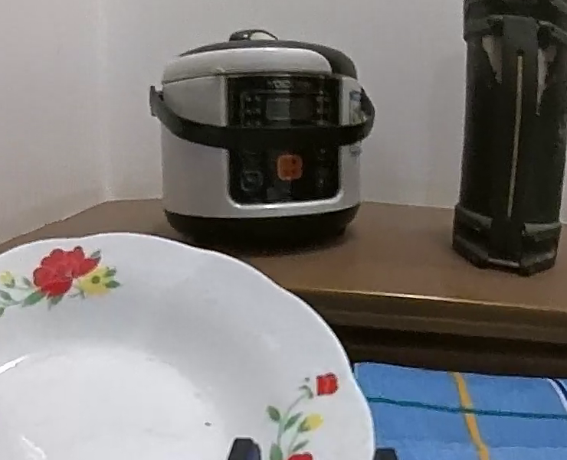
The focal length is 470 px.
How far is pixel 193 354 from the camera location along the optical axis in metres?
0.161

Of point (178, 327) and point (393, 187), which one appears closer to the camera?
point (178, 327)

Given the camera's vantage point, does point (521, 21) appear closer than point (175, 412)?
No

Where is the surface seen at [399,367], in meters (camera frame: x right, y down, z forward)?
(0.084, 0.098, 0.321)

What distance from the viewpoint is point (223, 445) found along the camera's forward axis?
13.5cm

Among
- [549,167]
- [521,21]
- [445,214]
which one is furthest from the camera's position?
[445,214]

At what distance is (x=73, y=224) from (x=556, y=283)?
0.596m

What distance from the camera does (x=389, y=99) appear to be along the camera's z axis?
0.688 meters

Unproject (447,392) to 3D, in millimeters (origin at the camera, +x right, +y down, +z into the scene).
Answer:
(109, 104, 283)

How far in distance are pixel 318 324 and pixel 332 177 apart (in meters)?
0.297

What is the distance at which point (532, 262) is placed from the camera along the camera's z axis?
392 mm

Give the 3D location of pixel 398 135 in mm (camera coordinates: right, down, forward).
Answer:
(172, -150, 699)

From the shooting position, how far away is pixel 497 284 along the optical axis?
369 millimetres

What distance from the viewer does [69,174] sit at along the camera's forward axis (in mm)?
684

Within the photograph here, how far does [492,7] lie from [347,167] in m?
0.212

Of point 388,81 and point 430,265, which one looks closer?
point 430,265

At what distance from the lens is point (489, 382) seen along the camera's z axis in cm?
29.5

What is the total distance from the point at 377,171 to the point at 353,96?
0.285 metres

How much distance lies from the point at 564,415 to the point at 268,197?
0.297m

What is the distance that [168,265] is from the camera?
0.583 feet

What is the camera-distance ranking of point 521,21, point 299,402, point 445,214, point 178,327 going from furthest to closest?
point 445,214
point 521,21
point 178,327
point 299,402

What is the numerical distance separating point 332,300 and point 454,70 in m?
0.485

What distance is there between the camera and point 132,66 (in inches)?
29.26
